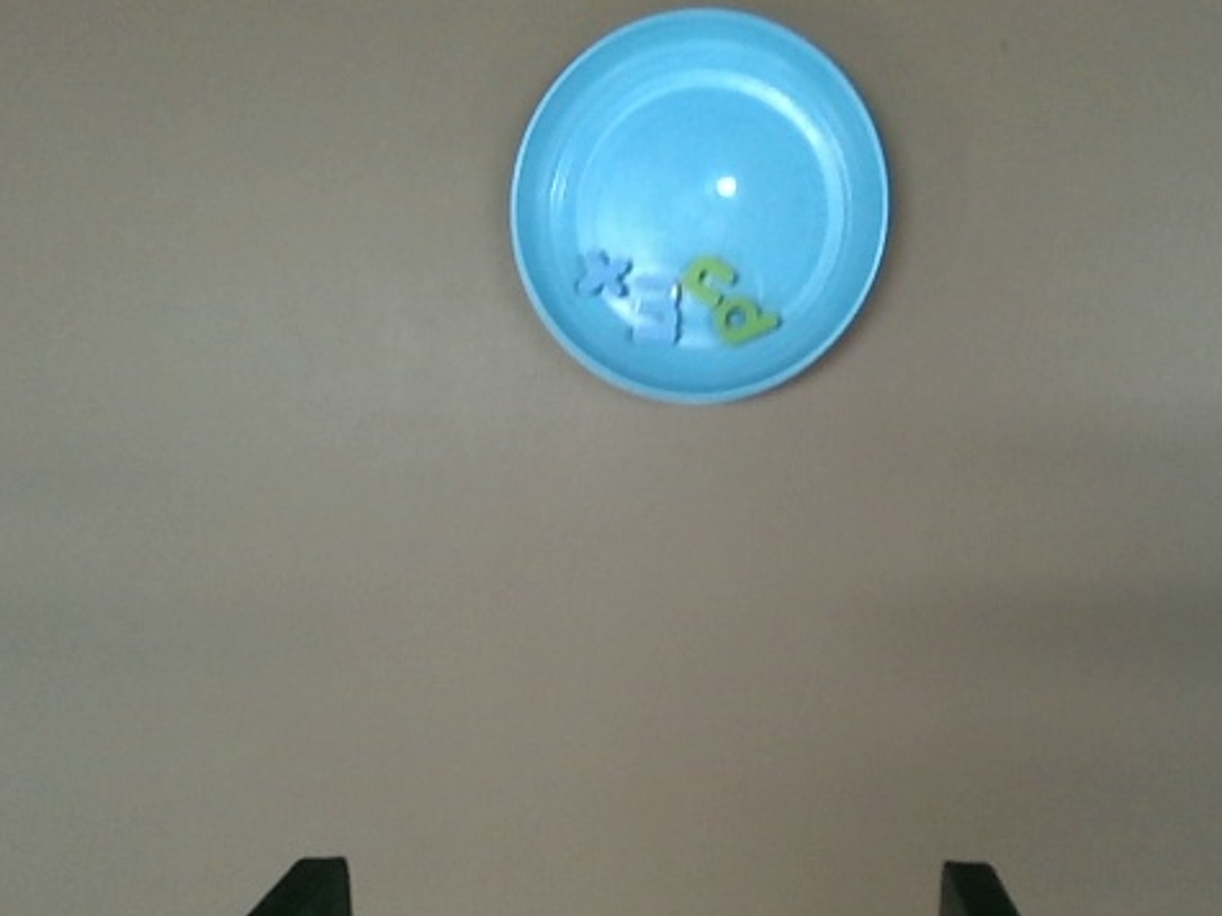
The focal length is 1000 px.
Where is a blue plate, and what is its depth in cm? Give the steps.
Location: (703, 176)
Opposite edges: (699, 11), (699, 400)
Span in pixels = 400 − 11 = 389 px
Real span ≈ 19.8 cm
Distance = focal length × real span ÷ span in pixels = 1000 × 19.8 ÷ 389 = 50.9 cm
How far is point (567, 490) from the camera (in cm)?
57.6
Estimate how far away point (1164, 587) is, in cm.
55.3
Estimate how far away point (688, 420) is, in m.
0.56
